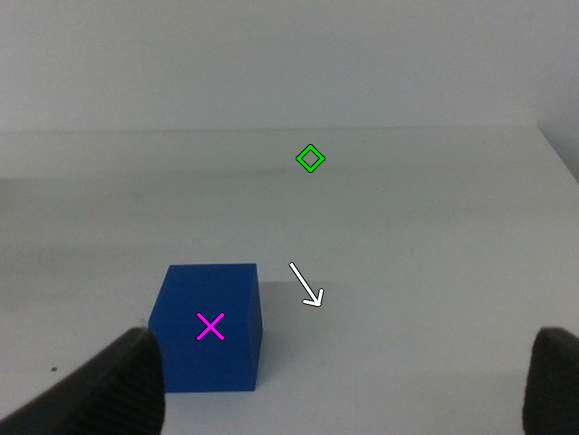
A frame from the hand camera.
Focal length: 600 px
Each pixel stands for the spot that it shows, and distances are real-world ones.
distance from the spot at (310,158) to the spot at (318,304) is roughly 0.218 meters
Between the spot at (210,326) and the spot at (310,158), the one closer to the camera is the spot at (210,326).
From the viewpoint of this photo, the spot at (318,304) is 0.379 meters away.
